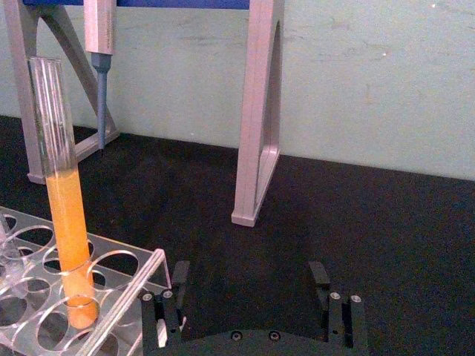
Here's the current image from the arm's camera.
Q1. What's your best estimate of how long the tube is?
a) 0.671 metres b) 0.342 metres c) 0.175 metres
A1. c) 0.175 metres

